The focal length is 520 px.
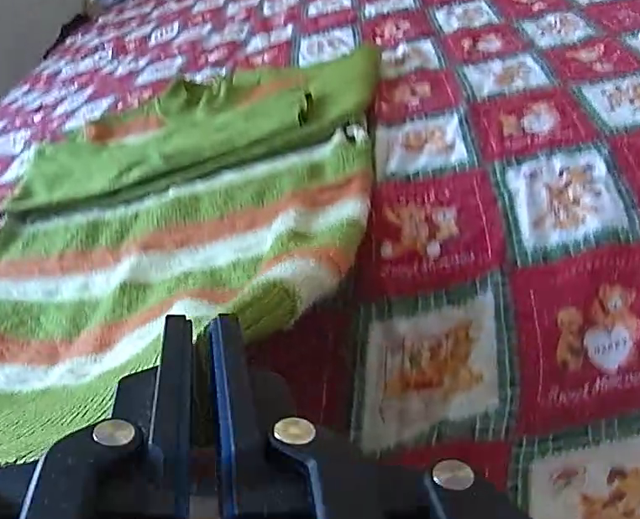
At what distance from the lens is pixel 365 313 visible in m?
0.29

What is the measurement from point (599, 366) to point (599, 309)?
3.2 centimetres

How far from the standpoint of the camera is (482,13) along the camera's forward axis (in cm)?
56.6

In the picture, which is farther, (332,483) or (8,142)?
(8,142)

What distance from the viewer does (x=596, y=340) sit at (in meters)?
0.23

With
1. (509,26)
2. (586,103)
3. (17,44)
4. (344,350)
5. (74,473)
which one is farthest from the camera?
(17,44)

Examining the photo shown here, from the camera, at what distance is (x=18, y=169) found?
0.65m

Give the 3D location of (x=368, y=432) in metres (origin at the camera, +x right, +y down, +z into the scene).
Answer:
(0.026, 0.083, 0.241)

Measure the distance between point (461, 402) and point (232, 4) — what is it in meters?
0.96

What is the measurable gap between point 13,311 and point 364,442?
0.29 metres

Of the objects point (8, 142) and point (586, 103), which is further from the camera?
point (8, 142)

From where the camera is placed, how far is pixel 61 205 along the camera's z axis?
1.565 feet

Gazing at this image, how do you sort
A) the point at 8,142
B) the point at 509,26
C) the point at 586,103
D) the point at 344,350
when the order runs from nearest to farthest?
the point at 344,350
the point at 586,103
the point at 509,26
the point at 8,142

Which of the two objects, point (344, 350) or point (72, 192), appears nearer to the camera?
point (344, 350)

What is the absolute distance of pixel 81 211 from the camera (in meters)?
0.46

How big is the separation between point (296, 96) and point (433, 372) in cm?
31.7

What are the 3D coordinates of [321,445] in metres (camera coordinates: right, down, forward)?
(0.001, 0.030, 0.079)

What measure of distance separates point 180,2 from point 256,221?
1.03 meters

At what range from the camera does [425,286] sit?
0.945ft

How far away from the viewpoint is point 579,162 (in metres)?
0.31

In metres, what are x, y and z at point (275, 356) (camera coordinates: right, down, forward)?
(-0.023, 0.053, 0.279)

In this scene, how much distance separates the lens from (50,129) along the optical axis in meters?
0.71

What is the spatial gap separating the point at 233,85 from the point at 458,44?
27.1 cm
